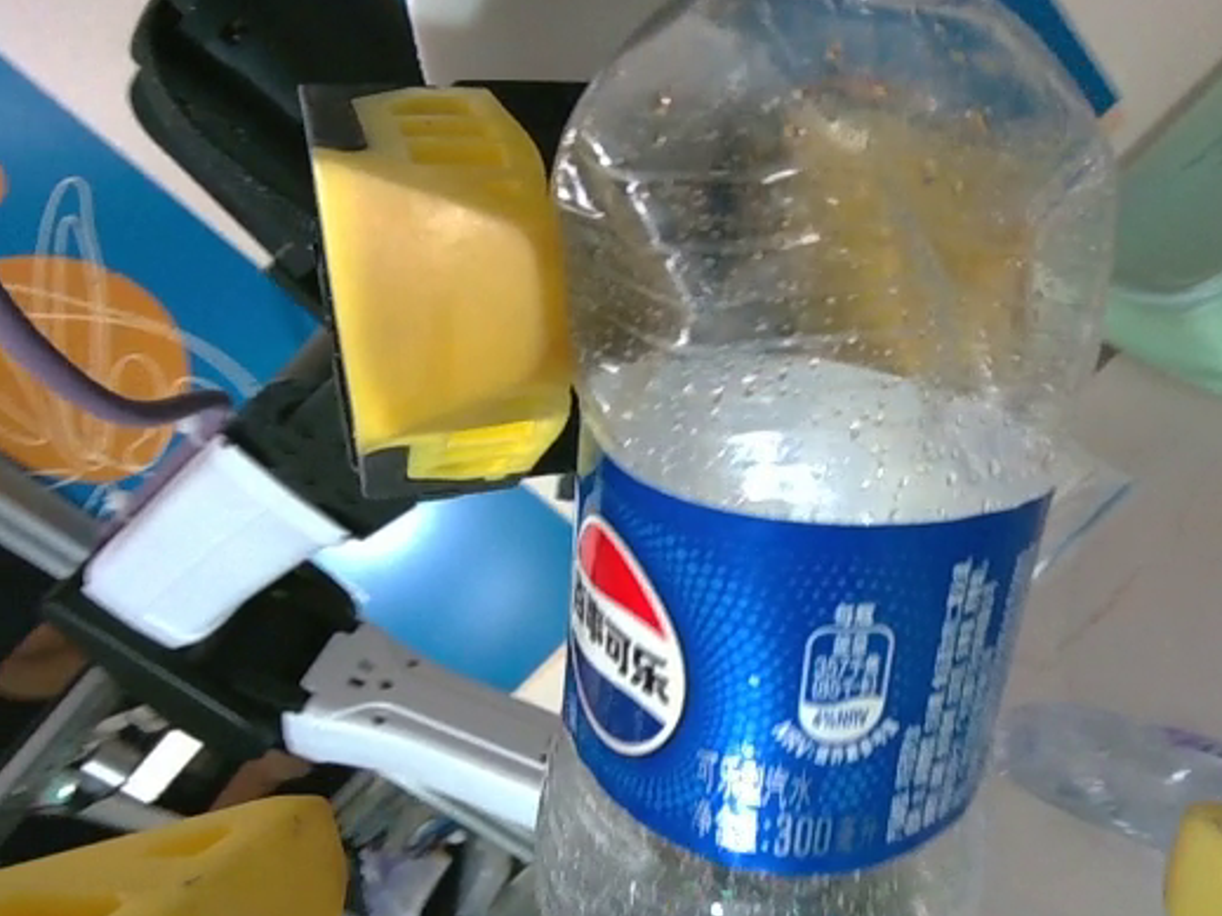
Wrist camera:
To fix the centring error on the bottle located at <832, 182>, should the camera be rotated right or left?
Right.

Hooking the bottle located at <832, 182> and towing it leftward across the picture would take it which way, toward the centre or away from the centre?
Toward the centre.

